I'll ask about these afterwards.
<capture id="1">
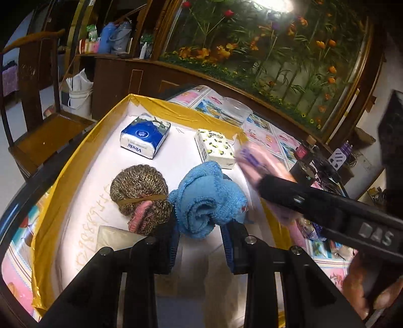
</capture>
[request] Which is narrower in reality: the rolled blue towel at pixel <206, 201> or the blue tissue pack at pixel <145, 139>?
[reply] the rolled blue towel
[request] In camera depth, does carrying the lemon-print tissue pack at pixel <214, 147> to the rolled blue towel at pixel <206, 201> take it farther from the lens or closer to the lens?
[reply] closer
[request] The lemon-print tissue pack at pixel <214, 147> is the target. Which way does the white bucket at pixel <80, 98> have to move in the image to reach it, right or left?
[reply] right
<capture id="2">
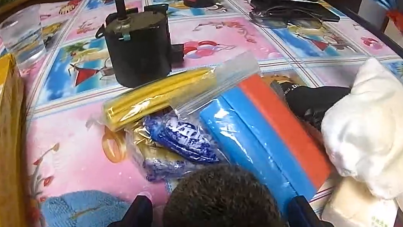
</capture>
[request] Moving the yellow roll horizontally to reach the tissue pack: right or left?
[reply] right
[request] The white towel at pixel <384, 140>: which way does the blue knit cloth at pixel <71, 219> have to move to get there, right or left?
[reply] right
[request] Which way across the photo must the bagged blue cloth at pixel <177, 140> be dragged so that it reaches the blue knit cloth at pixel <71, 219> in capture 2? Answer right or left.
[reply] left
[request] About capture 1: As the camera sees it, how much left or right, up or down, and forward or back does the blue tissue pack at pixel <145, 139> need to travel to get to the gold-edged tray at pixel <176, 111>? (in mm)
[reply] right 29 mm; up 69 mm; forward 79 mm
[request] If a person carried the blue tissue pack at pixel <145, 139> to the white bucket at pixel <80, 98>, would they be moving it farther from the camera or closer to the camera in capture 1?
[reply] farther
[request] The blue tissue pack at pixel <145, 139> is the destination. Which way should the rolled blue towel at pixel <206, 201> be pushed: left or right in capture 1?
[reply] left
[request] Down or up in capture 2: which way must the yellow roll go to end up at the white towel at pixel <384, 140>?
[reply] down
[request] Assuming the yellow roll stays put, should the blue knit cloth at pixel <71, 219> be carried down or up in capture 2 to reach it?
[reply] up
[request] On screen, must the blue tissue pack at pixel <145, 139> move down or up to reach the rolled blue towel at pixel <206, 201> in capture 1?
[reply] down
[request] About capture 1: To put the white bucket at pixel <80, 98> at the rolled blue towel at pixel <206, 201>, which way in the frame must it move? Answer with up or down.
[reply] down
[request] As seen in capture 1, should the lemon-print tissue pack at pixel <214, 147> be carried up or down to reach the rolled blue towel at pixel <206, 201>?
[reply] down
